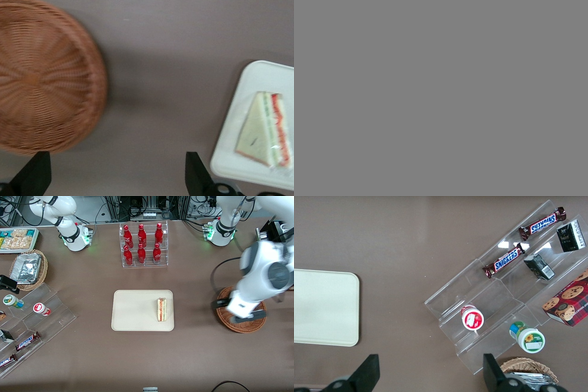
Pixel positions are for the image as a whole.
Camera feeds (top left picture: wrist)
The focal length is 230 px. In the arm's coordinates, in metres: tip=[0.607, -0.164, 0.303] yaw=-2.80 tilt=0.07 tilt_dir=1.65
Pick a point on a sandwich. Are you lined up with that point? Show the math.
Sandwich: at (266, 130)
Where the gripper would land: (132, 72)
Gap right in the image ~ 0.244 m
Gap up in the image ~ -0.099 m
Image right, in the arm's axes = (cos(yaw), sin(yaw)) = (cos(-2.80), sin(-2.80)) = (-0.942, -0.335)
Image up, in the arm's axes = (-sin(yaw), cos(yaw)) = (0.335, -0.942)
Move = gap right * image right + gap up * image up = 0.244 * (-0.942, -0.335) + (-0.099) * (0.335, -0.942) = (-0.263, 0.012) m
Goal = tip + move = (0.607, -0.164) + (-0.263, 0.012) = (0.344, -0.152) m
Length of the move = sqrt((-0.263)**2 + 0.012**2) = 0.263 m
Lined up (within 0.02 m)? 0.263 >= 0.02, so no
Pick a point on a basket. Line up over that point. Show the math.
Basket: at (23, 75)
Where the gripper would land: (132, 72)
Gap right in the image ~ -0.212 m
Gap up in the image ~ -0.001 m
Image right, in the arm's axes = (cos(yaw), sin(yaw)) = (cos(-2.80), sin(-2.80)) = (-0.942, -0.335)
Image up, in the arm's axes = (-sin(yaw), cos(yaw)) = (0.335, -0.942)
Move = gap right * image right + gap up * image up = -0.212 * (-0.942, -0.335) + (-0.001) * (0.335, -0.942) = (0.199, 0.072) m
Goal = tip + move = (0.607, -0.164) + (0.199, 0.072) = (0.806, -0.092) m
Length of the move = sqrt(0.199**2 + 0.072**2) = 0.212 m
Lined up already (within 0.02 m)? 0.212 >= 0.02, so no
